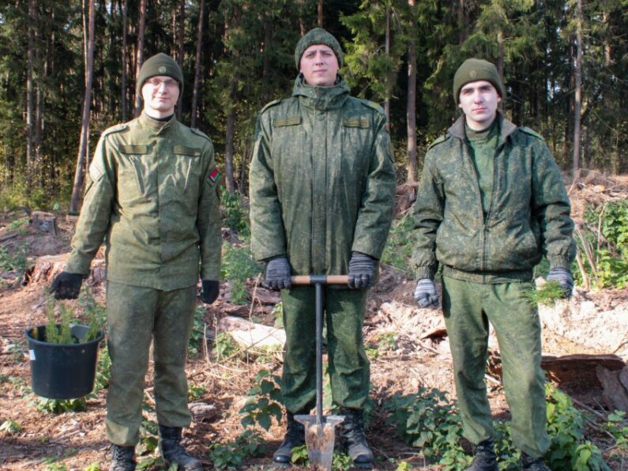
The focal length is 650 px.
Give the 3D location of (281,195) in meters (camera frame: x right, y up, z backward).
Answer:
(-0.18, 0.22, -3.61)

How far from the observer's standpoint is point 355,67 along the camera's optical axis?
2114cm

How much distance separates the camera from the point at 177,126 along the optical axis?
3558 millimetres

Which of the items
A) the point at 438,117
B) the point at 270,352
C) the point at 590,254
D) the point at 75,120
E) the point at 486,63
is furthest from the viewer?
the point at 75,120

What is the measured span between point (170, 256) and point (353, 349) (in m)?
1.11

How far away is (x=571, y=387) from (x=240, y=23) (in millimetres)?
21231

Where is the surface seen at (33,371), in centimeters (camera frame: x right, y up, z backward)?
(-146, -71, -333)

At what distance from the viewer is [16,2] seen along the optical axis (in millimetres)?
23150

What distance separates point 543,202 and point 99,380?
348 centimetres

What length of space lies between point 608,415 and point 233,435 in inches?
94.3

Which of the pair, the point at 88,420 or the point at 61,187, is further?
the point at 61,187

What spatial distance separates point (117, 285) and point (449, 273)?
1.78m

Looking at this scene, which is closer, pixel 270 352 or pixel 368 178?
pixel 368 178

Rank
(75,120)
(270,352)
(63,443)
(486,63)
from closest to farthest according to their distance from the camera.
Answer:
(486,63), (63,443), (270,352), (75,120)

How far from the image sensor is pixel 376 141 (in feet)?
11.7

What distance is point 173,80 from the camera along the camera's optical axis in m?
3.46

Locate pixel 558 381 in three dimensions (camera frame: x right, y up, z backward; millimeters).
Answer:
(1801, -1071, -4829)

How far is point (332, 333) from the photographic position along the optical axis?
3609 mm

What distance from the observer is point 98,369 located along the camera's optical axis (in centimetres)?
500

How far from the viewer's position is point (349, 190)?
11.6ft

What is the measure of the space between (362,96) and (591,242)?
591 inches

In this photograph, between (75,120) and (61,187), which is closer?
(61,187)

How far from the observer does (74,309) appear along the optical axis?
6823mm
